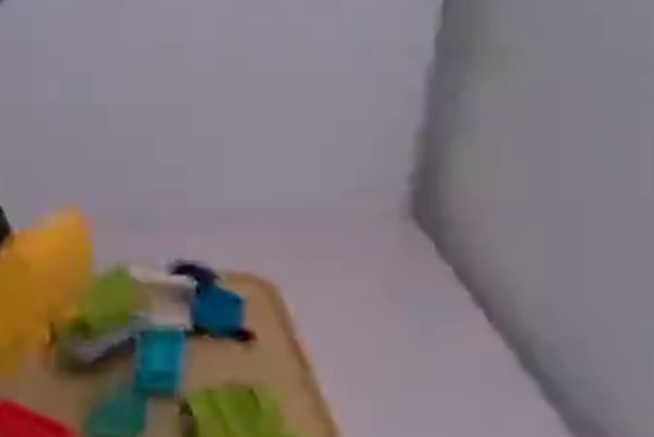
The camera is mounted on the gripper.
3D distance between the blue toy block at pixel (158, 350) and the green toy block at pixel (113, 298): 4.9 cm.
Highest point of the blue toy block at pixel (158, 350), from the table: 2.5 cm.
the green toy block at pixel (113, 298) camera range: 54.4 cm.
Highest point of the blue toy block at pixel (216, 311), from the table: 3.1 cm.
